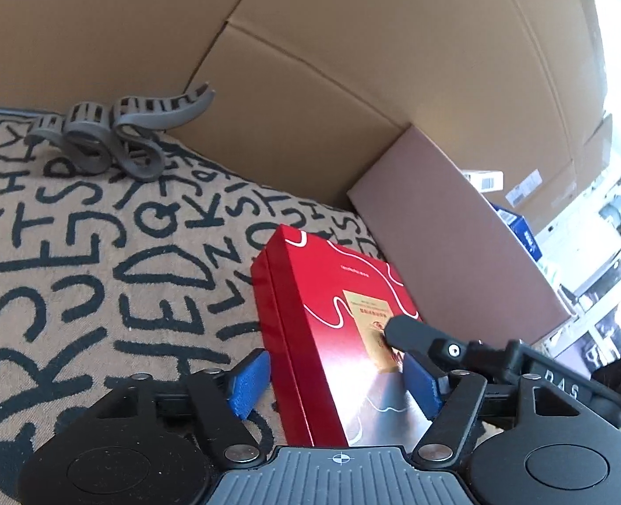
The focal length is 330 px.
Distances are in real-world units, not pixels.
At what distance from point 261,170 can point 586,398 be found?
0.322m

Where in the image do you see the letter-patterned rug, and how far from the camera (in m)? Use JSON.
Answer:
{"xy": [83, 266], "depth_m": 0.133}

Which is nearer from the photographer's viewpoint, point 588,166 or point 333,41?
point 333,41

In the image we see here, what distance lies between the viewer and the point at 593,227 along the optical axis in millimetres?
1049

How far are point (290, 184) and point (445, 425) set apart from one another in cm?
31.5

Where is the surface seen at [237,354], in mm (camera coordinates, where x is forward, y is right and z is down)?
(154, -37, 49)

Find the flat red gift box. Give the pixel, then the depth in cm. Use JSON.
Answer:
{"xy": [325, 332], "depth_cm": 14.0}

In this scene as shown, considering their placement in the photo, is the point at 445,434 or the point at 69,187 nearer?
the point at 445,434

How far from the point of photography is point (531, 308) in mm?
217

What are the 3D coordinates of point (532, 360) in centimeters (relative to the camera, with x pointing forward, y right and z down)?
(11.5, 9.7, 4.6)

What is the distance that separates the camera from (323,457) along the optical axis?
60 mm

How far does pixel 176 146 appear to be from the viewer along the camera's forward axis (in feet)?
0.819

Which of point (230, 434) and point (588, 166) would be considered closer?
point (230, 434)

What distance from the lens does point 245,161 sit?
1.020 ft

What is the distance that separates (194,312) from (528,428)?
149 millimetres

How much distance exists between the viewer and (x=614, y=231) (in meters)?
0.977

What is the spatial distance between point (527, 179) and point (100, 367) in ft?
2.228

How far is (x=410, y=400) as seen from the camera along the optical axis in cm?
13.9

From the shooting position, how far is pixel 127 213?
6.81 inches
